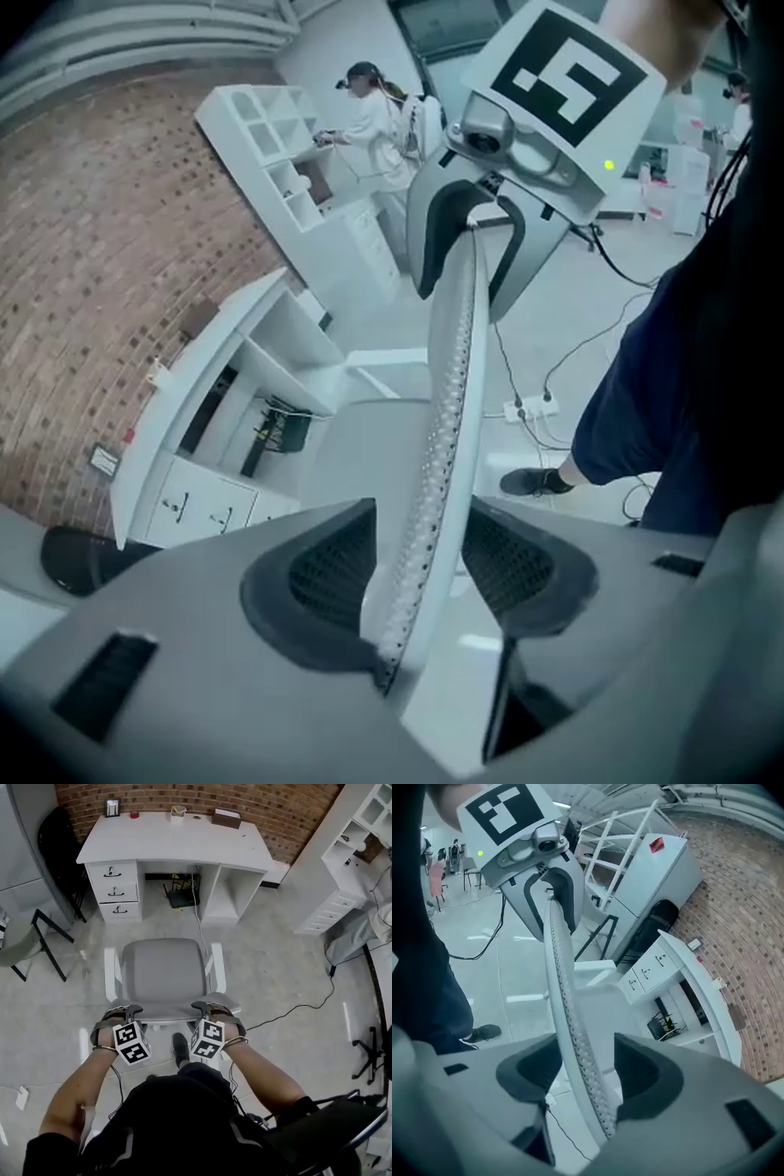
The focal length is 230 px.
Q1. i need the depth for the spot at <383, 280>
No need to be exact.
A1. It's about 1.6 m away.

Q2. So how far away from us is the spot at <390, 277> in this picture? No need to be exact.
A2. Maybe 1.7 m.

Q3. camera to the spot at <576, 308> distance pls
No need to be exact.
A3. Its depth is about 1.0 m.

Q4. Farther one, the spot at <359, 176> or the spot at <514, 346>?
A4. I think the spot at <359, 176>.

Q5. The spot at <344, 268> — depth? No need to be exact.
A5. The spot at <344, 268> sits about 1.5 m away.

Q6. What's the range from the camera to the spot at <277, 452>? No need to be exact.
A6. Somewhere near 1.3 m.

